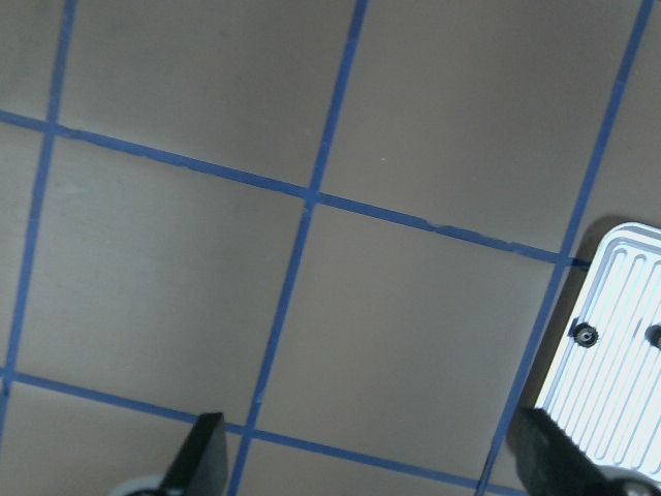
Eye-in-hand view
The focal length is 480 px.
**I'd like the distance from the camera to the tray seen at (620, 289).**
approx. 0.448 m

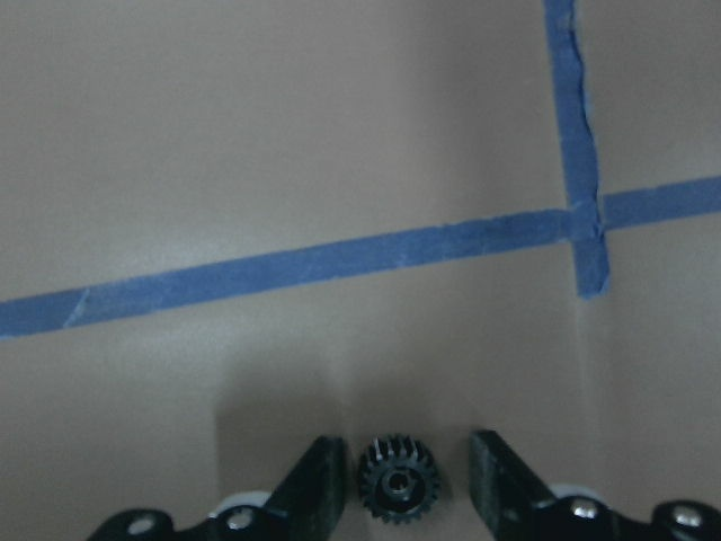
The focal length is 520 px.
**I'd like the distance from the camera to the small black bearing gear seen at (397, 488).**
approx. 0.144 m

